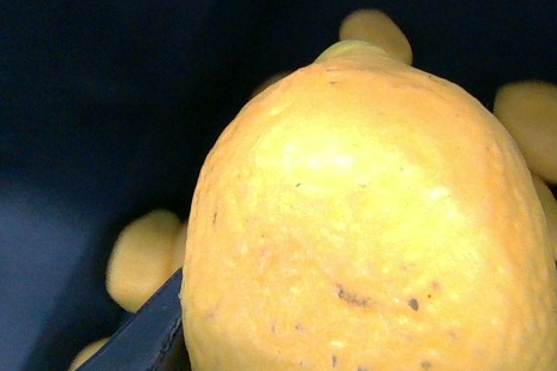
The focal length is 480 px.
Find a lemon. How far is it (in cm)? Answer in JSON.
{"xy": [371, 237], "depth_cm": 6.1}
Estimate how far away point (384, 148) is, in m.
0.063
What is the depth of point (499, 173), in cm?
6.8
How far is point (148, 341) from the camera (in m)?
0.069
